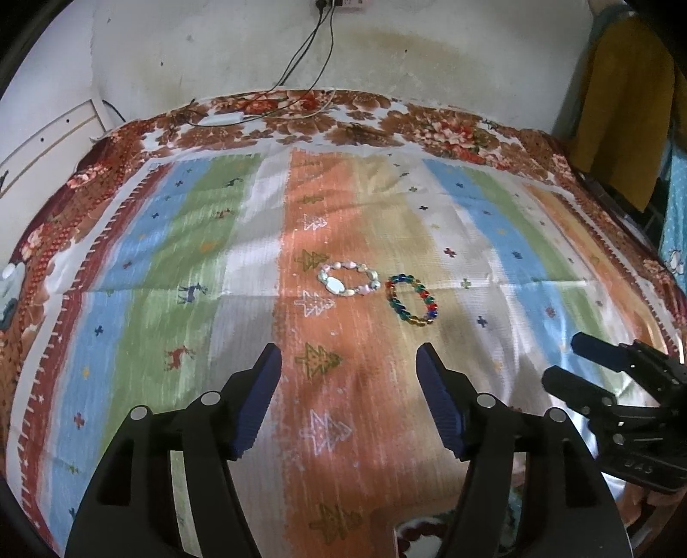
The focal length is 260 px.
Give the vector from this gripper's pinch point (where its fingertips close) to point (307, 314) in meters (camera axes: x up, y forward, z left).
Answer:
(0.002, 0.138, 0.041)

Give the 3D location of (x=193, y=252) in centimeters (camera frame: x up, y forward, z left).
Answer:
(4.1, 30.3, 20.3)

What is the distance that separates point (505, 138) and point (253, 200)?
93.1 cm

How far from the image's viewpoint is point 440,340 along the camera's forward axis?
0.861 feet

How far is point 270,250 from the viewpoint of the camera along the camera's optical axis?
12.64 inches

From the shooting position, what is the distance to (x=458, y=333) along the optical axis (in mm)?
268

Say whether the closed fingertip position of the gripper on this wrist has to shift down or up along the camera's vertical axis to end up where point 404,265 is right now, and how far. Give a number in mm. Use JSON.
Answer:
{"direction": "up", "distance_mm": 58}

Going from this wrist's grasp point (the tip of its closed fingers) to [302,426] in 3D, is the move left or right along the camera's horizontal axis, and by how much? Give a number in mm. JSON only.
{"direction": "left", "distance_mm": 37}

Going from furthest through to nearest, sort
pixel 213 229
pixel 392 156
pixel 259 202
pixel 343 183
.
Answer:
1. pixel 392 156
2. pixel 343 183
3. pixel 259 202
4. pixel 213 229

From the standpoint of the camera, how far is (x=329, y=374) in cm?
22.8

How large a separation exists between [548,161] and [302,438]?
1176 millimetres

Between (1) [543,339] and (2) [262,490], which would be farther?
(1) [543,339]

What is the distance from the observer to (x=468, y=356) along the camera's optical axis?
0.252m

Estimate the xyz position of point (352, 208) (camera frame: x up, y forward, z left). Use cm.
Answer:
(11.7, 40.2, -0.7)

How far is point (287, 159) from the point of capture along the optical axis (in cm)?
49.1

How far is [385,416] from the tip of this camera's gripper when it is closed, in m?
0.115

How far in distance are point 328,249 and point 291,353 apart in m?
0.149

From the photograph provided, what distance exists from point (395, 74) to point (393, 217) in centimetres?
71.3

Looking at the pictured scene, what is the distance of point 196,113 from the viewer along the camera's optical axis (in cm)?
63.2

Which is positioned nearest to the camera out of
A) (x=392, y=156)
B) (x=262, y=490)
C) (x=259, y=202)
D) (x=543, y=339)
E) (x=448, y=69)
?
(x=262, y=490)

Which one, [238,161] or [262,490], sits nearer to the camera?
[262,490]

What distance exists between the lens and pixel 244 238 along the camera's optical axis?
1.085 feet

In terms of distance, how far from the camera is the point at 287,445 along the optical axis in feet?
0.578

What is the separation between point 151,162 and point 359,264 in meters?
0.610

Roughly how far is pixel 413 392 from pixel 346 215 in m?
0.267

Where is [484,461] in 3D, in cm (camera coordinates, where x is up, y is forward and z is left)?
(-4.5, 4.9, -3.4)

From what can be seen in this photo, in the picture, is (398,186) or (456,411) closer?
(456,411)
